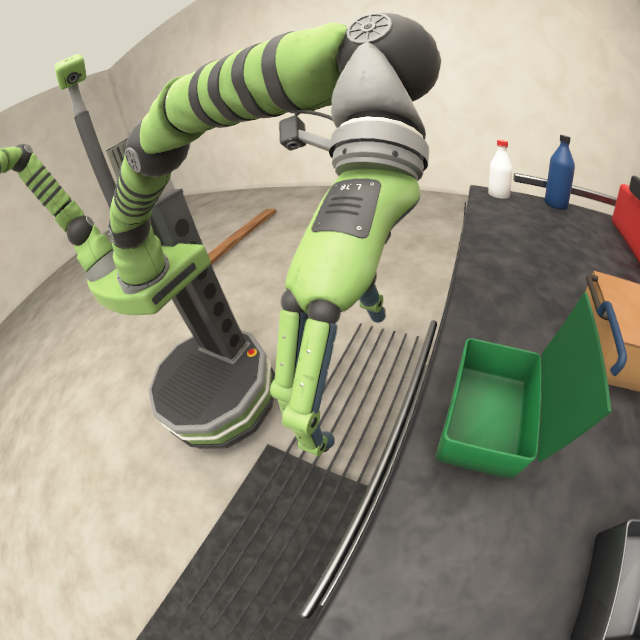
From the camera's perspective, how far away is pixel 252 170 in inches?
164.05

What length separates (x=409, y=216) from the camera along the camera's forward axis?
2756 millimetres

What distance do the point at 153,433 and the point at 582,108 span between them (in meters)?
4.457

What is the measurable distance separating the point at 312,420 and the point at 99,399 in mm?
2177

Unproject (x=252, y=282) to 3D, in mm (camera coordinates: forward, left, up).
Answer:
(2323, 528, 294)

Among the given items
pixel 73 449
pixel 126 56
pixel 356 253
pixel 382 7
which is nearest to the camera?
pixel 356 253

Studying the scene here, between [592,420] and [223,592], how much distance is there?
1.295 meters

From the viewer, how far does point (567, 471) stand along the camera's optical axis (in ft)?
0.769

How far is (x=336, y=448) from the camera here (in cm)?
124.0

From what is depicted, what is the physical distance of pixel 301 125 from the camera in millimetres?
216

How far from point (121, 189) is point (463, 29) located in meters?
3.407

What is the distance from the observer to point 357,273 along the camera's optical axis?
0.155 meters

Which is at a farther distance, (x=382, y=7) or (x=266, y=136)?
(x=266, y=136)

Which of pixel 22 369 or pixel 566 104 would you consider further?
pixel 22 369

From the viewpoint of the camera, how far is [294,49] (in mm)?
161

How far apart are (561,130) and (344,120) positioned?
3.513 meters

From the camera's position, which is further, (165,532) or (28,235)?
(28,235)

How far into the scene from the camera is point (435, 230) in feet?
8.147

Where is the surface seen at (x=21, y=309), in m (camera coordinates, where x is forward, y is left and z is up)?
(3.302, 4.974, 0.175)

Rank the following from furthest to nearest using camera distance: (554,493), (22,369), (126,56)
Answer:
(126,56) > (22,369) > (554,493)

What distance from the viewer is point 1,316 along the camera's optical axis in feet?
10.533

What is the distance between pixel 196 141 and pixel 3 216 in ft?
12.321

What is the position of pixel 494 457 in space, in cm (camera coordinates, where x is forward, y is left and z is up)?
(23.6, -16.7, -13.2)
